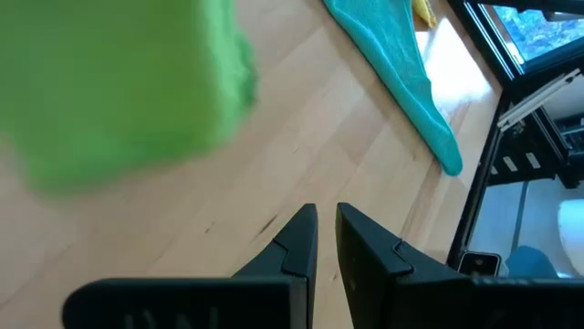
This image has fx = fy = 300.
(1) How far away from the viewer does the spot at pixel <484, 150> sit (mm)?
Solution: I'd estimate 515 mm.
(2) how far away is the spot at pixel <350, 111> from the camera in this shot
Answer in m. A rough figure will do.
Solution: Close to 0.35 m.
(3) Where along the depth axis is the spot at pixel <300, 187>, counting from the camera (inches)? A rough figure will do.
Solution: That's 11 in.
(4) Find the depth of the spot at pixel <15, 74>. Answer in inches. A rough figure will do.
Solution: Roughly 7 in.
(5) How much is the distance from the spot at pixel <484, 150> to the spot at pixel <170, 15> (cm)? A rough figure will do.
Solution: Close to 52 cm.
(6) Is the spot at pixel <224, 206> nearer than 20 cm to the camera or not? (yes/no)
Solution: no
